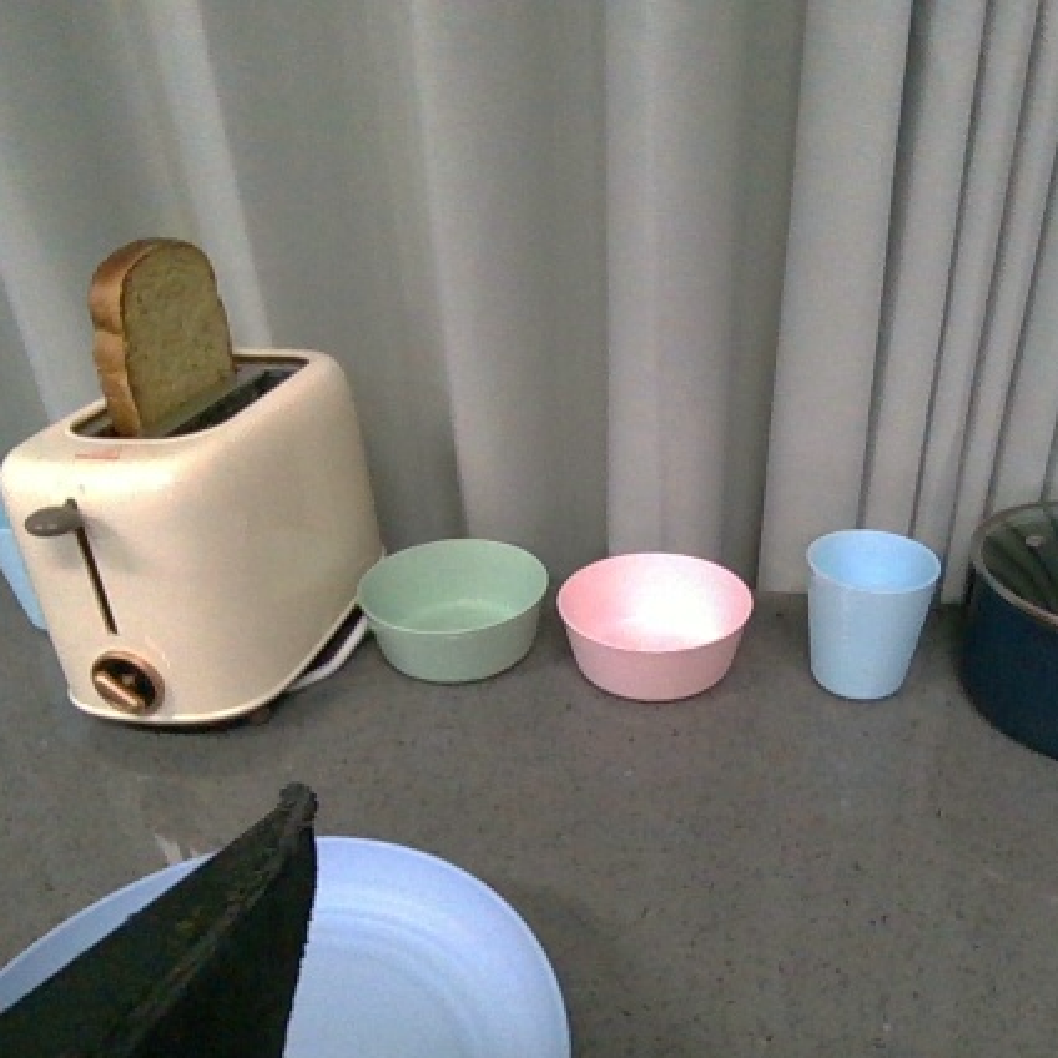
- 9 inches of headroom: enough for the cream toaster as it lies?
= yes
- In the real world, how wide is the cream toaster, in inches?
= 8.1
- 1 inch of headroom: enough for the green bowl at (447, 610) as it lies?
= no
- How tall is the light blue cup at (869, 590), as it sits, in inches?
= 3.0
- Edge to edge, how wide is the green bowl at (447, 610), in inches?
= 4.3
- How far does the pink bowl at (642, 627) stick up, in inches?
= 1.7
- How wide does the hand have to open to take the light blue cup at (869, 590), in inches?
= 2.5
